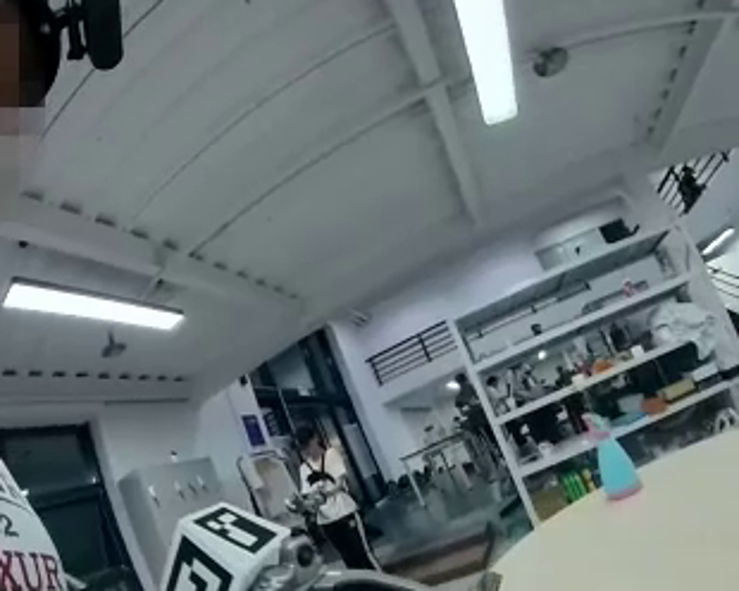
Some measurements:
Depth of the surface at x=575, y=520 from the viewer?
Roughly 0.56 metres.

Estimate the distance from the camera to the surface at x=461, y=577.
It's about 1.96 metres away.

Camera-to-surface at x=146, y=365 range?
It's roughly 3.64 metres from the lens.

